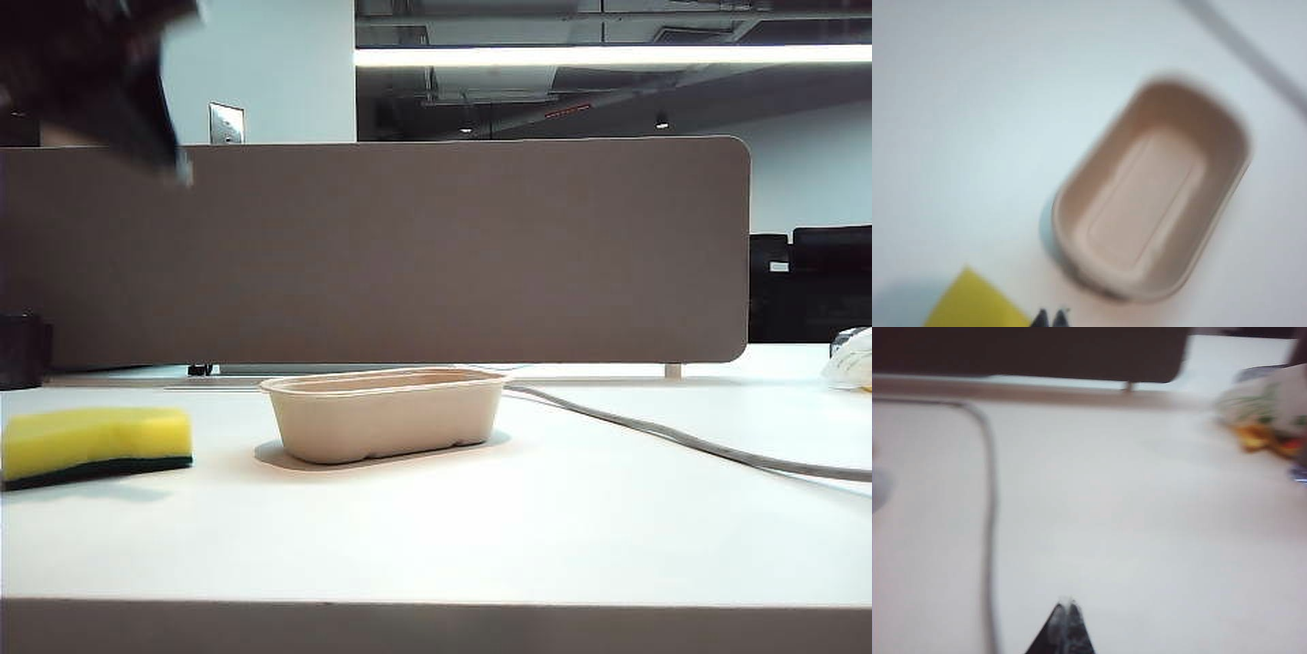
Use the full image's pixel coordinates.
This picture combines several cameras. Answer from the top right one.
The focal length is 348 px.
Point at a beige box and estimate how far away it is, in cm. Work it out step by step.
Position in the image: (1154, 188)
Endpoints: (1093, 290), (1199, 92)
Span in the image = sqrt((1199 - 1093)^2 + (290 - 92)^2) = 225 px
Real span: about 19.8 cm
Distance = focal length * real span / span in the image = 348 * 19.8 / 225 = 30.6 cm
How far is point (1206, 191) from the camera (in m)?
0.329
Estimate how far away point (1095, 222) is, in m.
0.308
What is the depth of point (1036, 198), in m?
0.310
